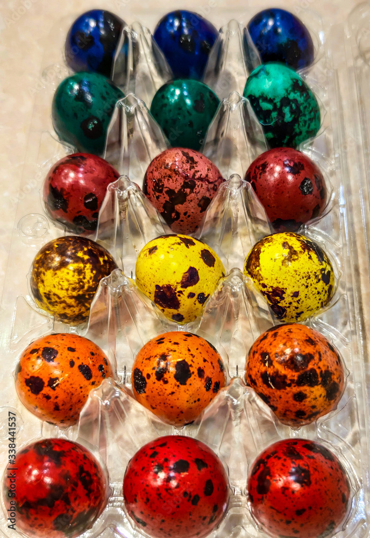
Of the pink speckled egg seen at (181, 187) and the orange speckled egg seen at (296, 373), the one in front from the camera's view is the orange speckled egg.
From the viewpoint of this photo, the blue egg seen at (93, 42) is 29.5 centimeters away.
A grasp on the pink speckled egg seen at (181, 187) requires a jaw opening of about 2.7 centimeters.
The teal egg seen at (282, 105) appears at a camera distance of 26.9 centimeters.
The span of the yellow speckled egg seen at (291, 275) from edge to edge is 2.7 centimeters.
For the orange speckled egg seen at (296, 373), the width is 2.8 centimeters.
